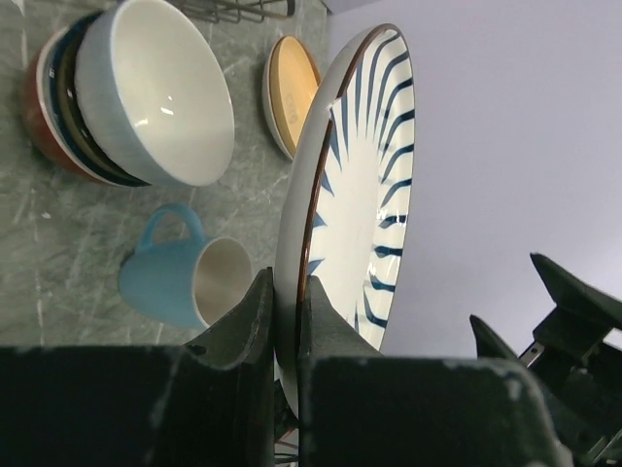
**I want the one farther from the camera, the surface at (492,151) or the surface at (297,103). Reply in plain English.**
Of the surface at (492,151) and the surface at (297,103), the one farther from the camera is the surface at (492,151).

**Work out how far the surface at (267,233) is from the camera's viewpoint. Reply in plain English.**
The range from the camera to the surface at (267,233) is 57.9 centimetres.

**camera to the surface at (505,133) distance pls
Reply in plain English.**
The surface at (505,133) lies at roughly 71.5 centimetres from the camera.

